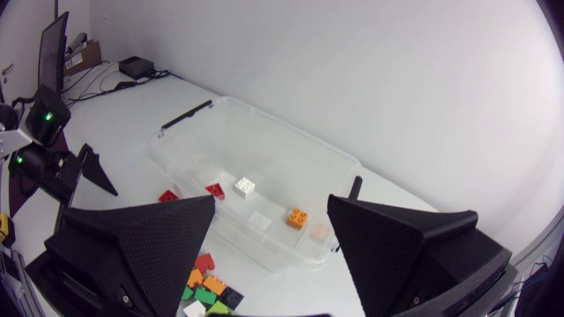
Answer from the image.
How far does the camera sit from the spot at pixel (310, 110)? 57.8 centimeters.
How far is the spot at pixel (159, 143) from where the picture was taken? 26.5 centimeters.
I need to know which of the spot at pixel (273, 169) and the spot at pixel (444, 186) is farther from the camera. The spot at pixel (444, 186).
